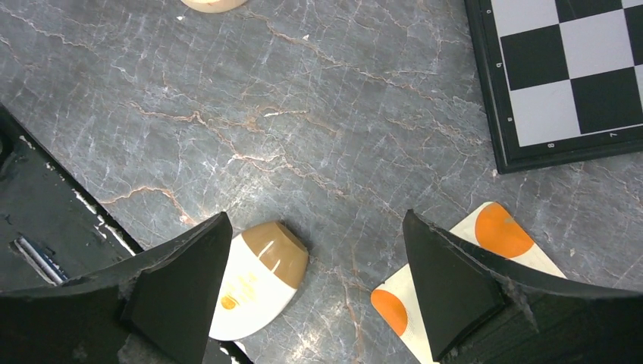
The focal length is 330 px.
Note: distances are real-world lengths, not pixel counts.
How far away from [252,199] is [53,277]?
0.604ft

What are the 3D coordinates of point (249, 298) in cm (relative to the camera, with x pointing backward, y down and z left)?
(-22.6, 8.0, 4.8)

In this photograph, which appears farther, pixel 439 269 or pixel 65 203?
pixel 65 203

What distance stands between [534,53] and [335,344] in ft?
0.783

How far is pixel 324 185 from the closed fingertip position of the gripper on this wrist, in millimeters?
96

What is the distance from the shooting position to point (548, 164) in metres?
0.203

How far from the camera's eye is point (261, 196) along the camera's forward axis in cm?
25.1

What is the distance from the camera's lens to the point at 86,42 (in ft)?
0.903

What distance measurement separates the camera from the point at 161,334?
84 millimetres

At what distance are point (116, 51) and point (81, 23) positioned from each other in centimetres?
4.3

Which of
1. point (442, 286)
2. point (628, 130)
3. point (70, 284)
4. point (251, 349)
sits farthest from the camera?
point (251, 349)

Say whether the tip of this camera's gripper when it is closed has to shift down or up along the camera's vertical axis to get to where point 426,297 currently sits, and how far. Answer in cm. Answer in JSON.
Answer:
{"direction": "down", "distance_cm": 2.4}

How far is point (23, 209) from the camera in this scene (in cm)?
28.0

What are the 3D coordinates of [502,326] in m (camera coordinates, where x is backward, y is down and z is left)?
(-0.069, 0.031, -0.039)

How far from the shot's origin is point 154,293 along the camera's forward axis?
8.0cm

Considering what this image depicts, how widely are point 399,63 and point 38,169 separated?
1.025 feet

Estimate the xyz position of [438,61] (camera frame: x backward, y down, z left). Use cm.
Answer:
(-23.3, -8.7, -8.5)

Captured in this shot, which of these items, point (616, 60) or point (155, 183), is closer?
point (616, 60)

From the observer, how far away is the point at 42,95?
281 mm

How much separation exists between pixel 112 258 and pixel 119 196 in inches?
2.04

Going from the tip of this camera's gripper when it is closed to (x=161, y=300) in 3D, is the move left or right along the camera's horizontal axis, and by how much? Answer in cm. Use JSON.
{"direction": "left", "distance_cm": 3.9}

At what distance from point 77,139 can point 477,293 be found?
0.319 metres

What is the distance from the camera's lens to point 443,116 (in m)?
0.232

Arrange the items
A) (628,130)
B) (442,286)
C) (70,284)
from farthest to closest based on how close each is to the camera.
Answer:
1. (628,130)
2. (442,286)
3. (70,284)

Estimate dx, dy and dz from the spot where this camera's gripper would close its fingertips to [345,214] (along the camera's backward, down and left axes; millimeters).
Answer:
(-92, 7, -20)

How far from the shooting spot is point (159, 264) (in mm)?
86

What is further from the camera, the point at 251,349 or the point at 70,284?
the point at 251,349
